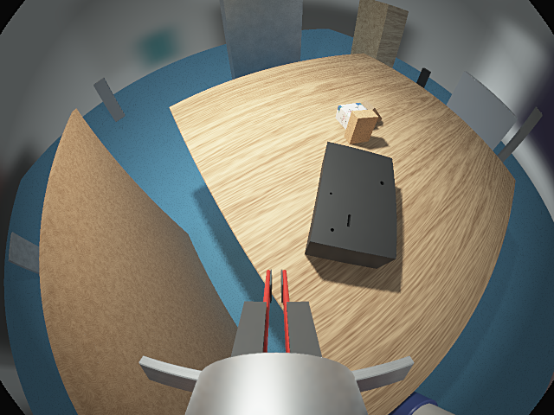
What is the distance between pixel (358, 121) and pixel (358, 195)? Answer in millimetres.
Approximately 210 mm.
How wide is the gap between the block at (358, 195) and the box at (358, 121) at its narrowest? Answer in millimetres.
Approximately 91 mm.
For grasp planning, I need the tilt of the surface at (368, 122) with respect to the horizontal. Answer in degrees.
Approximately 89°.
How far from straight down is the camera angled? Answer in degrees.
Approximately 28°.
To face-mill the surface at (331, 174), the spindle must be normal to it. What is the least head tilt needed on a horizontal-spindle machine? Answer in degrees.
Approximately 90°.
